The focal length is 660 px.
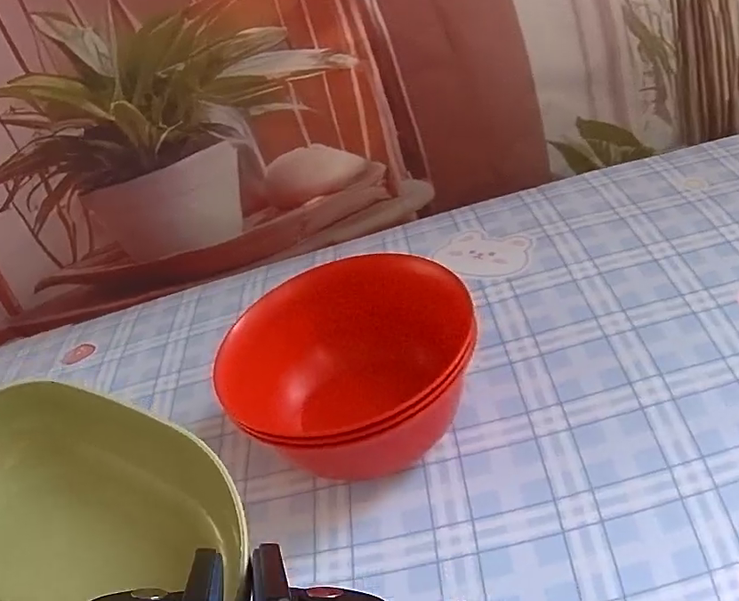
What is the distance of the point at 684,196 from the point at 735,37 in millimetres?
247

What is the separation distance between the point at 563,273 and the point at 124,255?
0.398 m

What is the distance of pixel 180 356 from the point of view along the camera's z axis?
1.378 feet

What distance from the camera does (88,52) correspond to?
479mm

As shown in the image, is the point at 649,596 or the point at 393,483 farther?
the point at 393,483

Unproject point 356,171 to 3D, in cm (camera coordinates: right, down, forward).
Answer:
(-0.9, -11.4, 58.2)

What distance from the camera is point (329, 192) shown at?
23.12 inches

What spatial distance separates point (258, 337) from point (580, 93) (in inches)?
15.61

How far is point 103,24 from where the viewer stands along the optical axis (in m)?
0.469

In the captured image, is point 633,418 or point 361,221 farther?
point 361,221

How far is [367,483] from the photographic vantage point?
29.5cm

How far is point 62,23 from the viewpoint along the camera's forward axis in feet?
1.510

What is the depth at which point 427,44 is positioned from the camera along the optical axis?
524 mm

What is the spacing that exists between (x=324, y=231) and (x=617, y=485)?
15.72 inches

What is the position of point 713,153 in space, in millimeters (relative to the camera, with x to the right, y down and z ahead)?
(264, -118, 449)

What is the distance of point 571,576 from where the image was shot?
0.758 feet

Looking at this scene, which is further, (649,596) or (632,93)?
(632,93)
